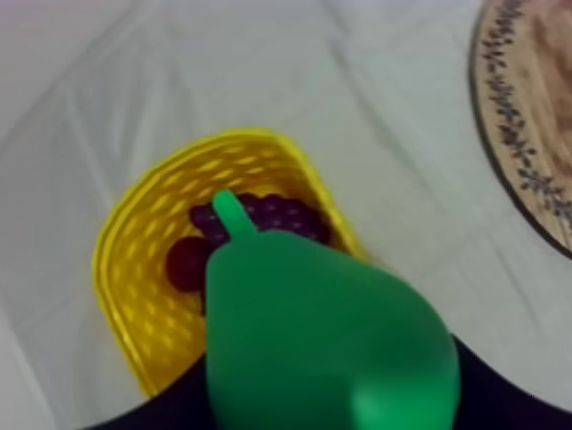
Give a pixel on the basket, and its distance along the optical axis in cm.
(135, 297), 32.5 cm
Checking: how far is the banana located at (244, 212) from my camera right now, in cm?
The camera can't see the banana from here.
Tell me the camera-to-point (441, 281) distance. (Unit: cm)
34.7 cm.
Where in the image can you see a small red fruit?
(184, 263)
